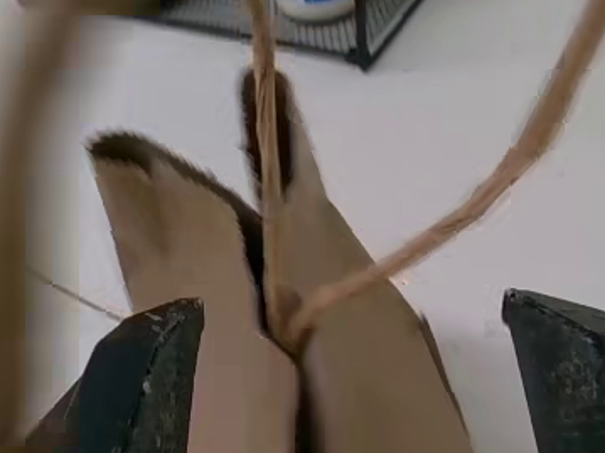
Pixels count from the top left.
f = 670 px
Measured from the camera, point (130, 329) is 82 mm away.
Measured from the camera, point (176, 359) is 85 mm away.
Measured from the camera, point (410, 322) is 166 mm away.
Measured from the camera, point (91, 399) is 68 mm away.
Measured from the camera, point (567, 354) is 82 mm away.
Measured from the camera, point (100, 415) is 66 mm away.
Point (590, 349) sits 76 mm from the camera.
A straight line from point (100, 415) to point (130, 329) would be 17 mm long.
